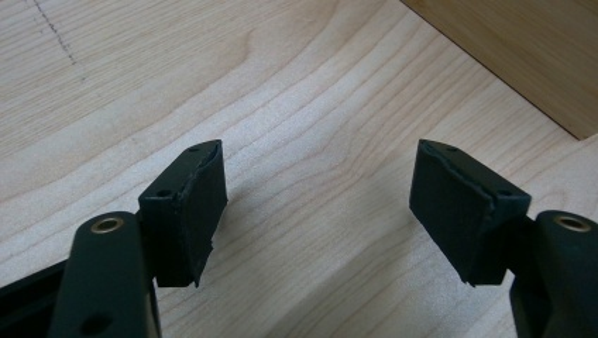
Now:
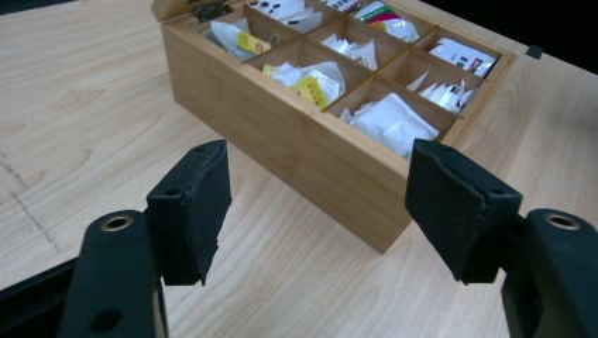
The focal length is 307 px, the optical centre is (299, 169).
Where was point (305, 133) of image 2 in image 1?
out of view
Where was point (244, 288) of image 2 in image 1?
[331, 152]
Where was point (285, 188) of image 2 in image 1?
[410, 16]
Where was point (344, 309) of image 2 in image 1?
hidden
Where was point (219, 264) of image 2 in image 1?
[294, 111]
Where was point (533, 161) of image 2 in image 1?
out of view
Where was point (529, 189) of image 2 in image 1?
out of view
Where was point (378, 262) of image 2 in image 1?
[570, 151]
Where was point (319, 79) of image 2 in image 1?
out of view
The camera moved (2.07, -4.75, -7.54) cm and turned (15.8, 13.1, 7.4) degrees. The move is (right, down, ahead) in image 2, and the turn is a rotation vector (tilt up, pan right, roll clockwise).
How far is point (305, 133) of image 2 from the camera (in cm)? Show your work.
Same point in image 1: out of view, so can't triangulate
Depth: about 19.8 cm
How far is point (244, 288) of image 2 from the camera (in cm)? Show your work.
Same point in image 1: (331, 152)
Lens distortion: small
Without the rotation = (331, 152) rotated by (-15.8, -13.1, -7.4) degrees = (263, 239)
Parallax in y = 239 - 288 = -49 px
Pixels from centre = 239 - 169 = 70 px
Depth = (focal length * move down - pixels from centre * move ahead) / parallax = (307 * (-4.75) - 70 * (-7.54)) / (-49) = (-1458.25 - (-527.8)) / (-49) = -930.45 / (-49) = 19.0 cm
